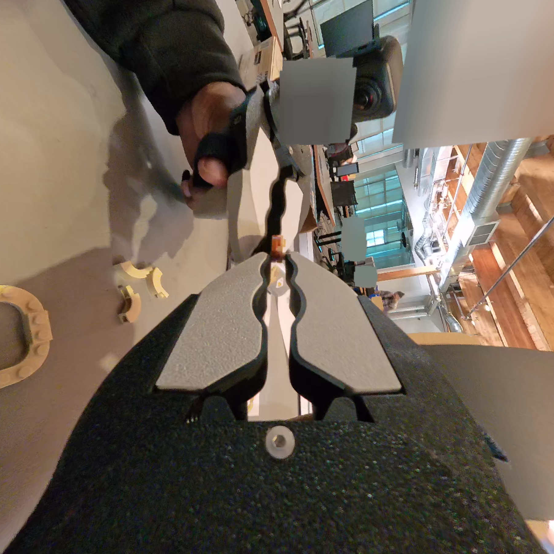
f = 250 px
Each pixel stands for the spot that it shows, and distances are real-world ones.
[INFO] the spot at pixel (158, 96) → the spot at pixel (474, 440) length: 0.286 m
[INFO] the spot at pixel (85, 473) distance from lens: 0.049 m
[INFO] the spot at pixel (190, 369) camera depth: 0.068 m
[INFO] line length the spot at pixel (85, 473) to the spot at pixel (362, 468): 0.053 m
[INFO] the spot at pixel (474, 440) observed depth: 0.054 m
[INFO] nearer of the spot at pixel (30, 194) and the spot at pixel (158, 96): the spot at pixel (30, 194)
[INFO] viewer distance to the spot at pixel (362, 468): 0.047 m
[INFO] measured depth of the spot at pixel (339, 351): 0.074 m
